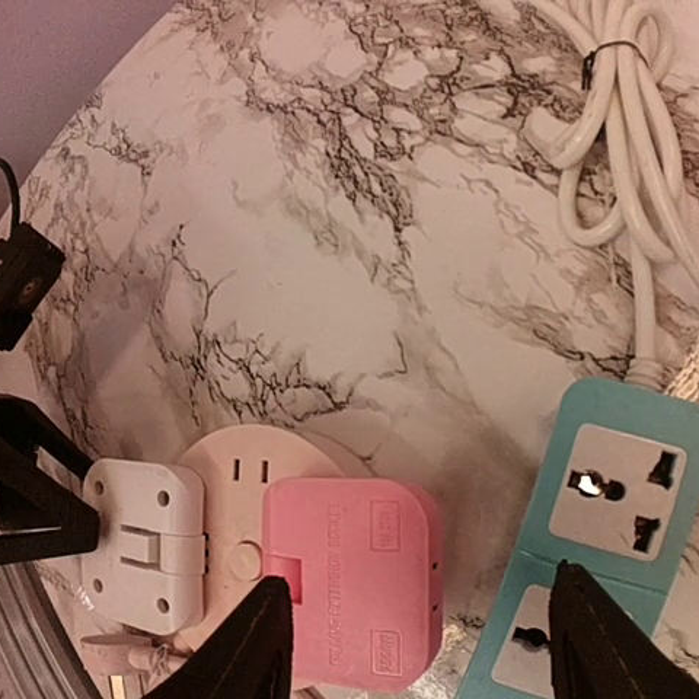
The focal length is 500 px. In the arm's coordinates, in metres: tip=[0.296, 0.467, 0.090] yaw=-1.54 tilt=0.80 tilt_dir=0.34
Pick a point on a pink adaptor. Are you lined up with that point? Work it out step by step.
Pink adaptor: pixel (353, 542)
Spot straight below the gripper: (482, 554)
Error right in the picture ≈ -0.029 m
Error up in the picture ≈ 0.008 m
Picture right, in the arm's axes = (cos(yaw), sin(yaw)) = (cos(-1.54), sin(-1.54)) = (0.031, -1.000)
Picture up, in the arm's axes = (-sin(yaw), cos(yaw)) = (1.000, 0.031)
Move = error right × picture right + error up × picture up = -0.029 × (0.031, -1.000) + 0.008 × (1.000, 0.031) = (0.007, 0.029) m
New position = tip + move = (0.296, 0.467) + (0.007, 0.029) = (0.303, 0.496) m
Length of the move = √(0.007² + 0.029²) = 0.030 m
Lined up (within 0.02 m)? 0.030 ≥ 0.02, so no
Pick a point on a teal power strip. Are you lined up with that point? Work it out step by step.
Teal power strip: pixel (602, 408)
Spot straight below the gripper: (482, 554)
Error right in the picture ≈ 0.042 m
Error up in the picture ≈ 0.045 m
Picture right, in the arm's axes = (cos(yaw), sin(yaw)) = (cos(-1.54), sin(-1.54)) = (0.031, -1.000)
Picture up, in the arm's axes = (-sin(yaw), cos(yaw)) = (1.000, 0.031)
Move = error right × picture right + error up × picture up = 0.042 × (0.031, -1.000) + 0.045 × (1.000, 0.031) = (0.046, -0.041) m
New position = tip + move = (0.296, 0.467) + (0.046, -0.041) = (0.342, 0.426) m
Length of the move = √(0.046² + (-0.041)²) = 0.062 m
Lined up (within 0.02 m)? 0.062 ≥ 0.02, so no
